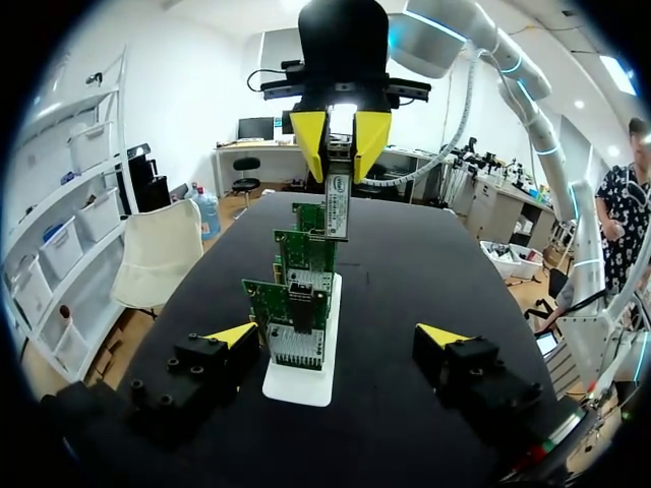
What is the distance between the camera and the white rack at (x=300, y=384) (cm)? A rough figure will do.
21
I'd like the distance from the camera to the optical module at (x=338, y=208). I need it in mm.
117
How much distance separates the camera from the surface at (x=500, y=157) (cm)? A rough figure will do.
229
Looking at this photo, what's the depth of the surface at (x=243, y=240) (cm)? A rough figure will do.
46
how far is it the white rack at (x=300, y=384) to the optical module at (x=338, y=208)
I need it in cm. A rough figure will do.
21
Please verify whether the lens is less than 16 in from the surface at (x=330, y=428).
yes
